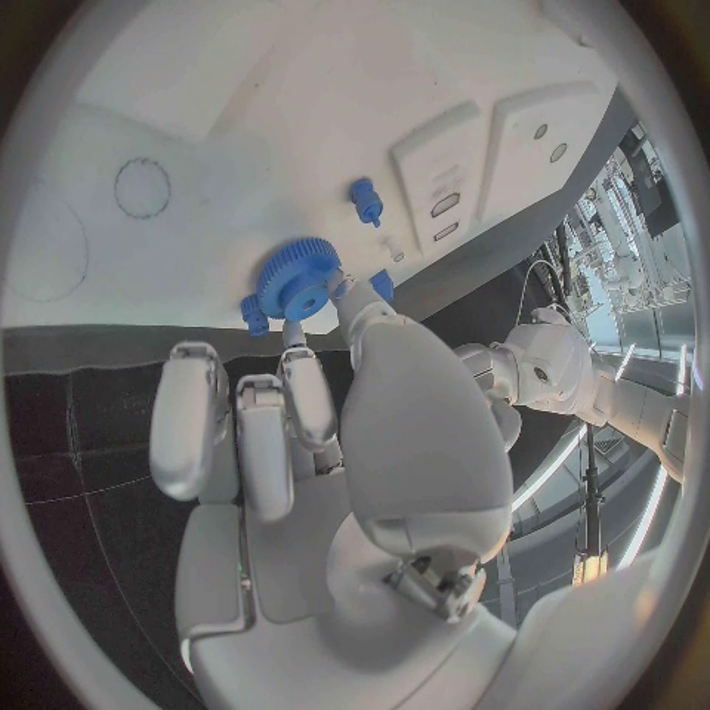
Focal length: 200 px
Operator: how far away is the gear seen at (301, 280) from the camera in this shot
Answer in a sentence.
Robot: It's roughly 4.7 inches from the lens.
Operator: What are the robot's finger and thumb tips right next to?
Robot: The large blue gear
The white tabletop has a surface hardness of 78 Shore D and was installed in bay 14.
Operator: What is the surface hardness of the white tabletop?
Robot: The white tabletop has a surface hardness of 78 Shore D.
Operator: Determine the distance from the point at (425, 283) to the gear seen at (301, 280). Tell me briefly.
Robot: Roughly 9.1 inches in a straight line.
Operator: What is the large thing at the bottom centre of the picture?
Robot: A robot hand
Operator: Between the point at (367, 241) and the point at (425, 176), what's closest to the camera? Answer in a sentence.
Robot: The point at (425, 176) is nearer.
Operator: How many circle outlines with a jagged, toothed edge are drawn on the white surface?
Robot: One
